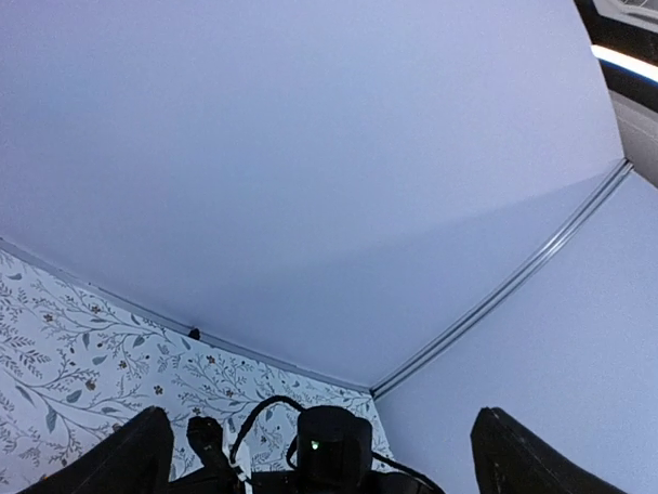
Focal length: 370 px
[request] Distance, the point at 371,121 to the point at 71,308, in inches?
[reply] 22.3
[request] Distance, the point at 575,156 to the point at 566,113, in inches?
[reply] 4.8
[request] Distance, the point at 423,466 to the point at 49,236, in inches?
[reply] 37.9
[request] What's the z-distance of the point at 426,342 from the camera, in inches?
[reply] 36.8
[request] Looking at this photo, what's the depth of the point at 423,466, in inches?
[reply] 31.5
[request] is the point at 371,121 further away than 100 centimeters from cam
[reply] No
